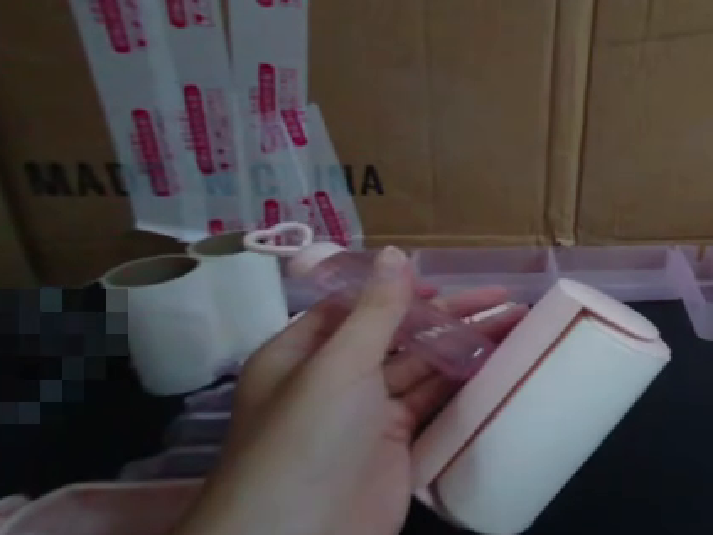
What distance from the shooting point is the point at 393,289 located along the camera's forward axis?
246 millimetres

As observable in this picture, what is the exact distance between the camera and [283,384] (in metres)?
0.238

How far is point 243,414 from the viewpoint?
0.783 ft

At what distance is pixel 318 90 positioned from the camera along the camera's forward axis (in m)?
0.423

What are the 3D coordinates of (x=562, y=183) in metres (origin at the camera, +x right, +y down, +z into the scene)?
(0.152, -0.082, 0.432)

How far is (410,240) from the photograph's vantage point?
1.627ft

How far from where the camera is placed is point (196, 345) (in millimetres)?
426

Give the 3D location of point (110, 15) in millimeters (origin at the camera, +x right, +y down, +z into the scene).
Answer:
(-150, -213, 419)

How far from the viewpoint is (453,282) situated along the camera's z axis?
518 mm

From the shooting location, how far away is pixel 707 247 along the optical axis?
44.0 cm

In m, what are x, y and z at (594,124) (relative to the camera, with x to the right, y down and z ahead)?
(0.168, -0.141, 0.395)

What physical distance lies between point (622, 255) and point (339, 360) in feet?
1.072

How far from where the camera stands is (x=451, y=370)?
0.256 metres
